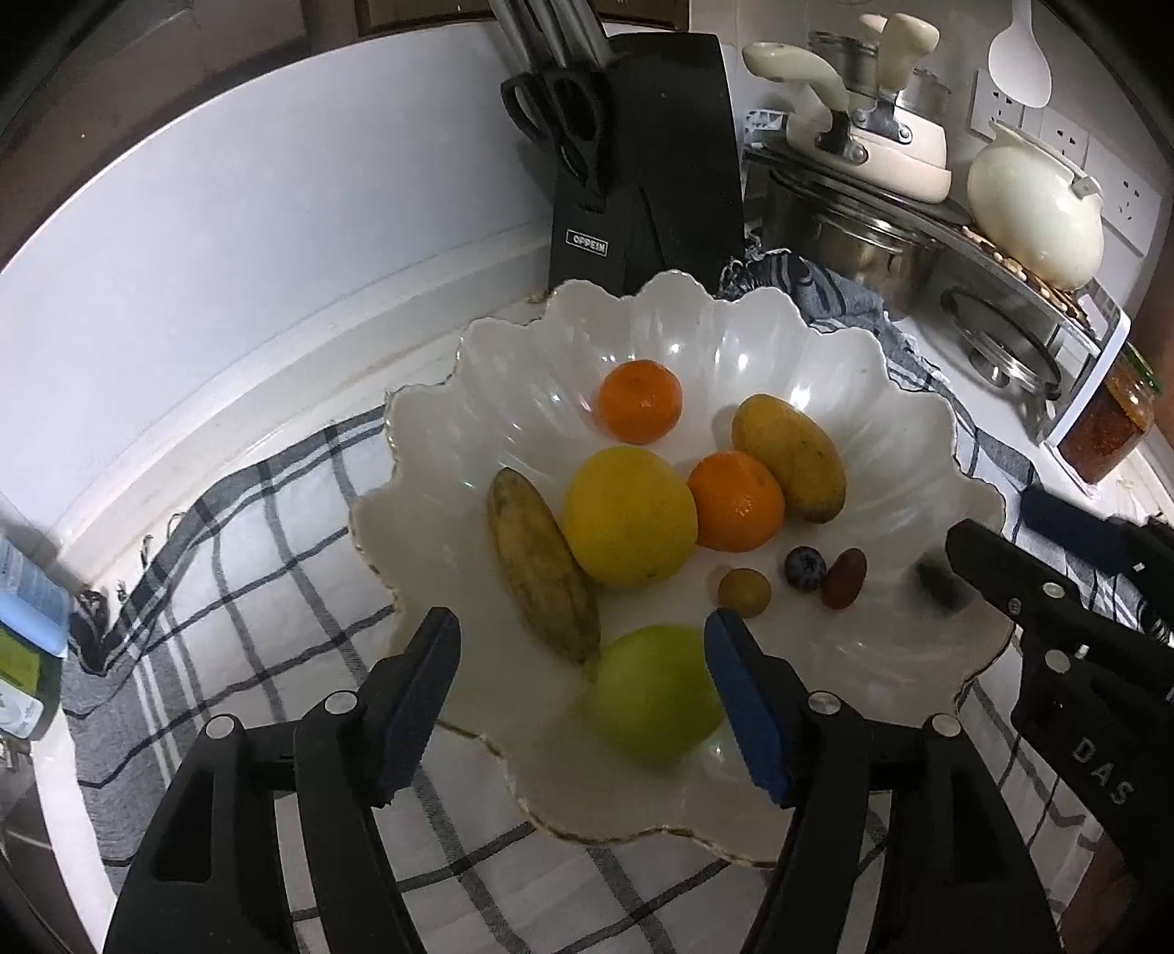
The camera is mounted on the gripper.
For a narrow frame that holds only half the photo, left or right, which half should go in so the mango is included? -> right
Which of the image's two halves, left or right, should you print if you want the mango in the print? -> right
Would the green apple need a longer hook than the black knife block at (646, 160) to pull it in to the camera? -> no
